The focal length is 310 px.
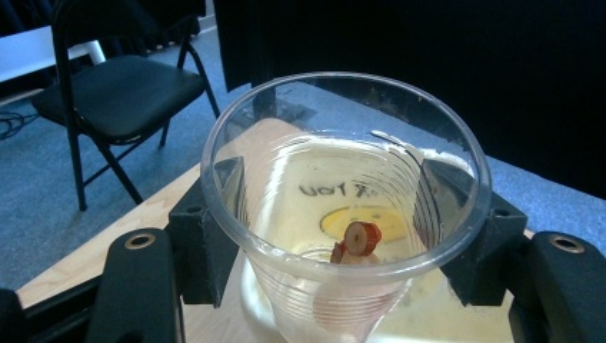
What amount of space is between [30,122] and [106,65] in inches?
33.52

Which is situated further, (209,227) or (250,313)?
(250,313)

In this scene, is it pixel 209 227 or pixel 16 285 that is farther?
pixel 16 285

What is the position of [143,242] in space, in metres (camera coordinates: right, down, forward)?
(-0.035, 0.016, 0.068)

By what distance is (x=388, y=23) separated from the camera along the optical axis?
1115mm

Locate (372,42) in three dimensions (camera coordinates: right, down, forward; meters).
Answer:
(0.266, -0.499, 1.190)

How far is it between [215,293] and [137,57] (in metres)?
1.204

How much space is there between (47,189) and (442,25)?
157.1 cm

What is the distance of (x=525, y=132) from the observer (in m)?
1.020

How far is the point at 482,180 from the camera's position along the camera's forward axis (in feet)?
0.250

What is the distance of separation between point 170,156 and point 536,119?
1375 mm

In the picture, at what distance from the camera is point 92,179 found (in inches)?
41.86

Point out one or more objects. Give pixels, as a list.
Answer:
- red slice (362,237)

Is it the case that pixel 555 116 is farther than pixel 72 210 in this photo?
No

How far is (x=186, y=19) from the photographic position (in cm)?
85.8

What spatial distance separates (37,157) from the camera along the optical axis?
1.331m

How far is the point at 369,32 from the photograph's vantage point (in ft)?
3.852

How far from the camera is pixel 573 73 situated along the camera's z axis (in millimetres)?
867
